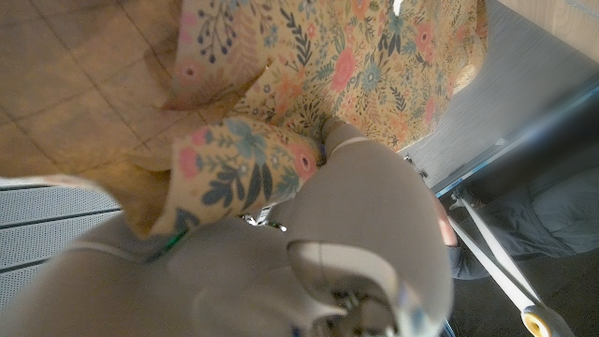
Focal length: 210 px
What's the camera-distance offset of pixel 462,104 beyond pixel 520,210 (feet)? 1.8
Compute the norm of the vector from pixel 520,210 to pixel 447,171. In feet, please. 2.3
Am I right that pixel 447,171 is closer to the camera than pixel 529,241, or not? Nope.
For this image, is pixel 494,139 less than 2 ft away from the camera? Nope.
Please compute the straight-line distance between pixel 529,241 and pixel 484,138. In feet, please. 2.5
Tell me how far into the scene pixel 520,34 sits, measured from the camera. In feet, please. 4.2
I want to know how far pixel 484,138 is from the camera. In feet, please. 4.9
